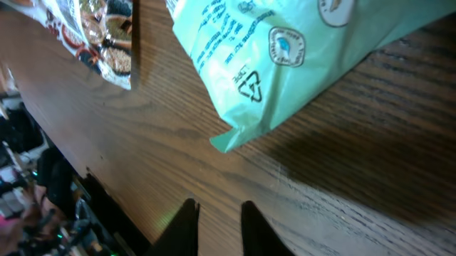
distance from fingertips to the snack bag located at 89,23: 12 centimetres.
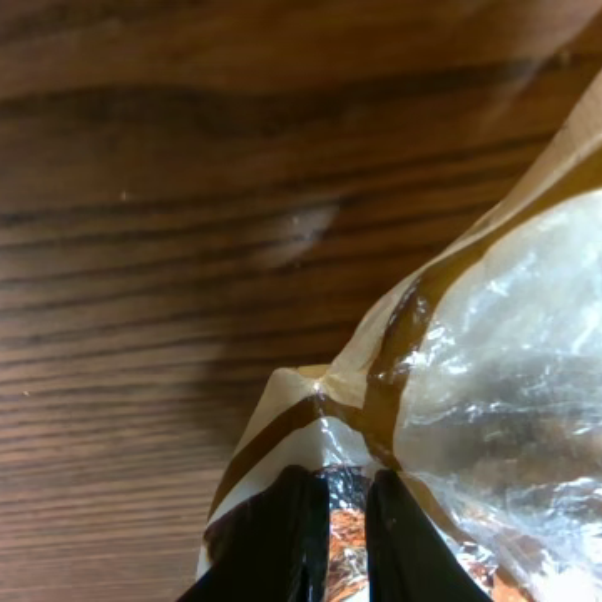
distance from fingertips to the packet located at 597,385: 5 centimetres.
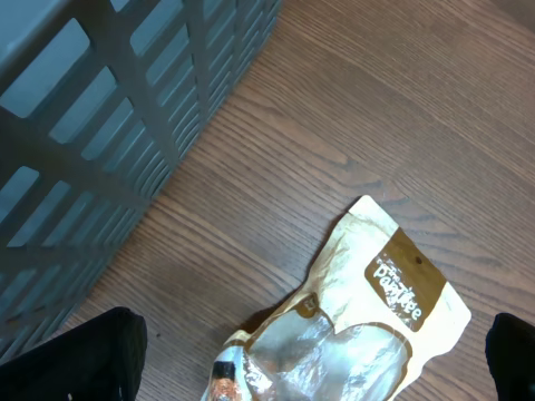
distance from fingertips to the grey basket located at 93,90: 10 centimetres.
